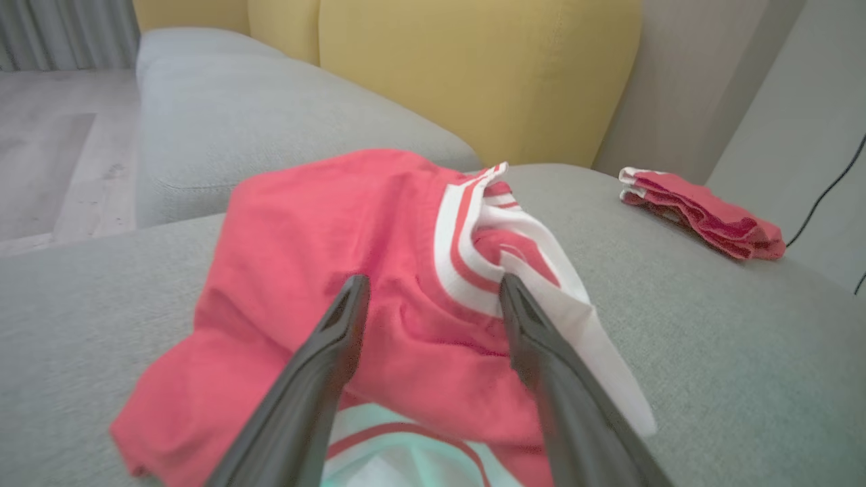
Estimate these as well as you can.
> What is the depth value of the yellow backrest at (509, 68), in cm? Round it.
63 cm.
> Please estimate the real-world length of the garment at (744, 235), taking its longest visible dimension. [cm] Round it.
21 cm.
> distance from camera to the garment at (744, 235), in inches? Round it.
13 in.
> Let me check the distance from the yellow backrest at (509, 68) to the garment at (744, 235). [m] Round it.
0.49 m.
